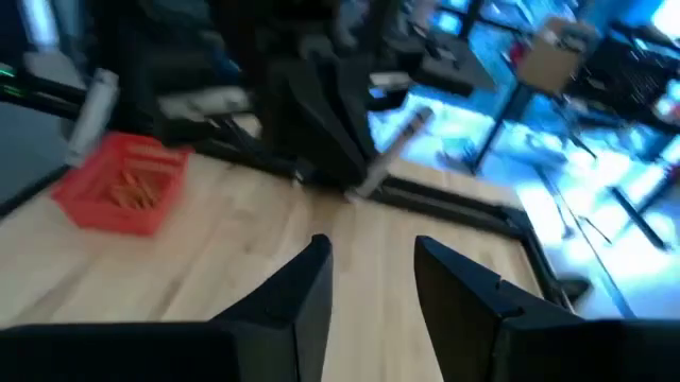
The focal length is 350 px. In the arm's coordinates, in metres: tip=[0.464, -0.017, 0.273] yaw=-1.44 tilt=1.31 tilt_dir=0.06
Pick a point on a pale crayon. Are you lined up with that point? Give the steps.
Pale crayon: pixel (385, 158)
Where the gripper would land if lowered straight down: below the image
Gap right in the image ≈ 0.012 m
Gap up in the image ≈ 0.073 m
Image right, in the arm's axes = (cos(yaw), sin(yaw)) = (cos(-1.44), sin(-1.44)) = (0.130, -0.991)
Image up, in the arm's axes = (-sin(yaw), cos(yaw)) = (0.991, 0.130)
Move = gap right · image right + gap up · image up = 0.012 · (0.130, -0.991) + 0.073 · (0.991, 0.130) = (0.074, -0.002) m
Target = tip + move = (0.464, -0.017) + (0.074, -0.002) = (0.538, -0.019) m
Length of the move = √(0.074² + (-0.002)²) = 0.074 m
Lined up (within 0.02 m)? 0.074 ≥ 0.02, so no
